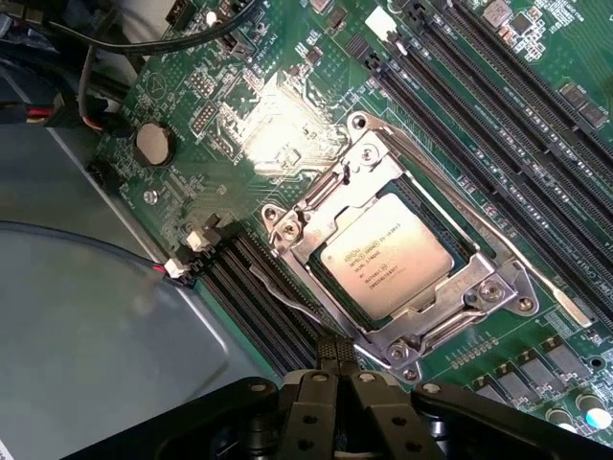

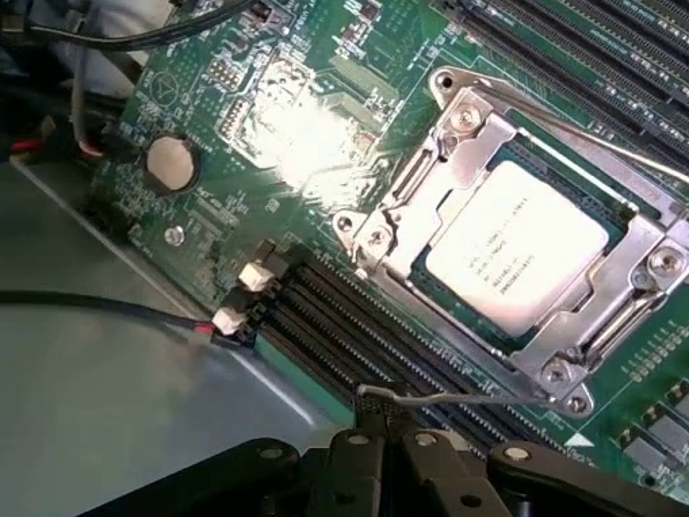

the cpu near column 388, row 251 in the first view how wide 0.041m
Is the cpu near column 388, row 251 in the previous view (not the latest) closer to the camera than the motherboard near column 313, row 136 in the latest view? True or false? True
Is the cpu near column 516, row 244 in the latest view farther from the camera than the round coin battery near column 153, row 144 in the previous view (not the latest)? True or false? False
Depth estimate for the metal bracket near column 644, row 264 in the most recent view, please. 0.149m
